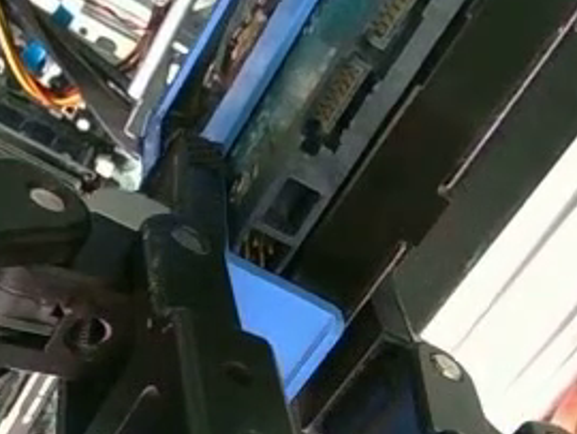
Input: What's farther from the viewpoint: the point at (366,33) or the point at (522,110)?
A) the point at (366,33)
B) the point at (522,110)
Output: B)
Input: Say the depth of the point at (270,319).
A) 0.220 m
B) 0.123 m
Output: B)
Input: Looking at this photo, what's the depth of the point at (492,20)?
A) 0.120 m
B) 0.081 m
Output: A)
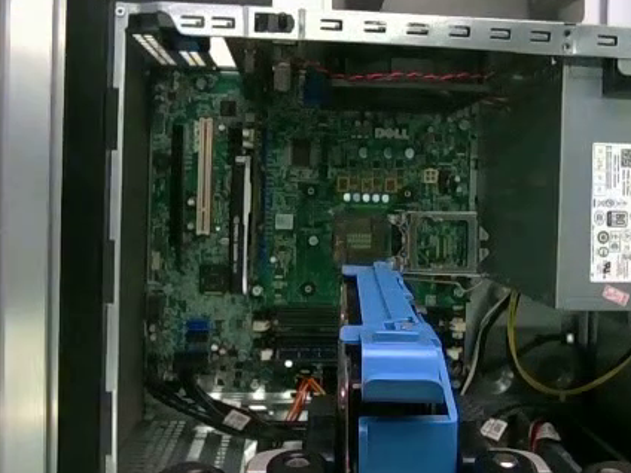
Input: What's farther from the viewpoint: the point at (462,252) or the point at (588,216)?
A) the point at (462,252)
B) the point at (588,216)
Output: A)
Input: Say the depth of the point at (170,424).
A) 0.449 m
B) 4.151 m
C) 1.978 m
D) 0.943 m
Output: A)
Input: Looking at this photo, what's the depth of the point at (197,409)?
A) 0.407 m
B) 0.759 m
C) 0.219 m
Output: A)
